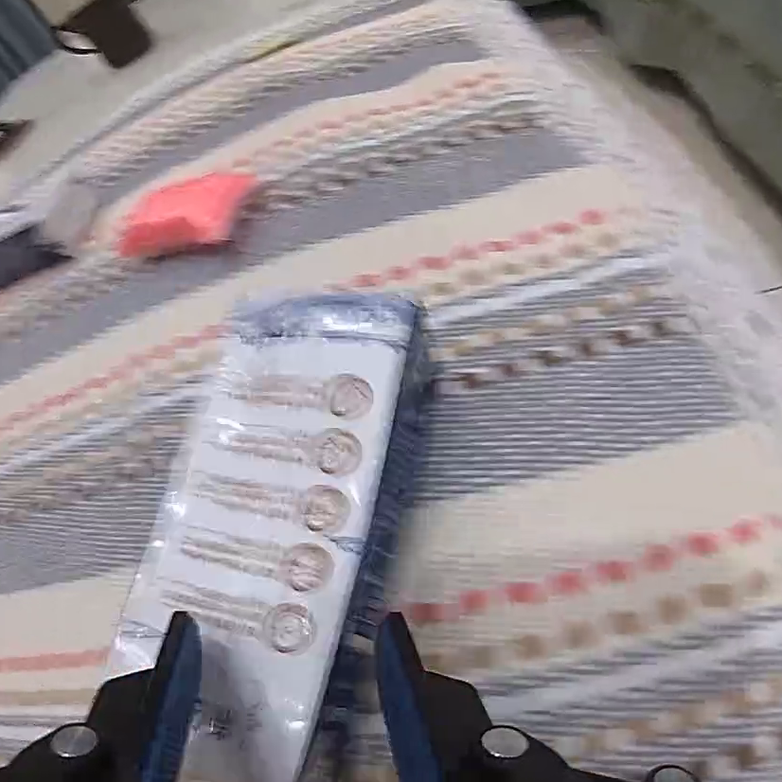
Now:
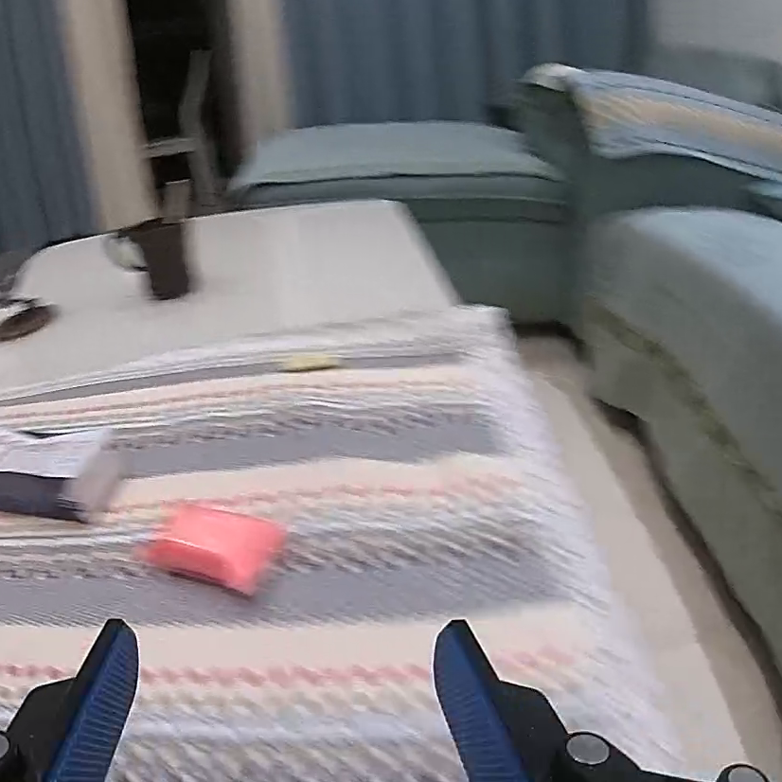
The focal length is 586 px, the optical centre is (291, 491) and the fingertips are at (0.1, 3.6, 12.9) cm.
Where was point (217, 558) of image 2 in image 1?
[187, 220]
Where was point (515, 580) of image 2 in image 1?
[521, 153]
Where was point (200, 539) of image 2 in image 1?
[172, 210]
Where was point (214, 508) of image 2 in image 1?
[186, 184]
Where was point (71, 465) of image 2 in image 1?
[44, 209]
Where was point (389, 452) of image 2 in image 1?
[364, 85]
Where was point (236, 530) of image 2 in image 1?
[208, 191]
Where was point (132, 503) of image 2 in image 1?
[113, 221]
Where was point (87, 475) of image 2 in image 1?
[60, 212]
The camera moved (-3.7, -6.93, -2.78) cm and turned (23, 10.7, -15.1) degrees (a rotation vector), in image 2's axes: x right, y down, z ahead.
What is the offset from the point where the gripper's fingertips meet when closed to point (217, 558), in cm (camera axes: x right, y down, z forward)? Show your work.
Match in image 1: (187, 220)
Lens distortion: too large to triangulate
Estimated depth ≈ 29.1 cm
Right of the camera = (x − centre x) × depth ÷ focal length = (217 − 291) × 29.1 ÷ 586 = -3.7 cm
Down from the camera = (y − centre y) × depth ÷ focal length = (558 − 491) × 29.1 ÷ 586 = 3.3 cm
Offset = (right, down, depth) − fingertips = (-3.7, 3.3, 29.1) − (0.1, 3.6, 12.9) = (-3.8, -0.3, 16.2) cm
Would closing now pinch that exact spot? no
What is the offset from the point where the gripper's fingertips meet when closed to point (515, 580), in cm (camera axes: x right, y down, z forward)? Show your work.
Match in image 1: (521, 153)
Lens distortion: too large to triangulate
Estimated depth ≈ 27.8 cm
Right of the camera ≈ 11.3 cm
Down from the camera ≈ 4.5 cm
Offset = (right, down, depth) − fingertips = (11.3, 4.5, 27.8) − (0.1, 3.6, 12.9) = (11.2, 0.9, 14.9) cm
Would closing now pinch that exact spot? no
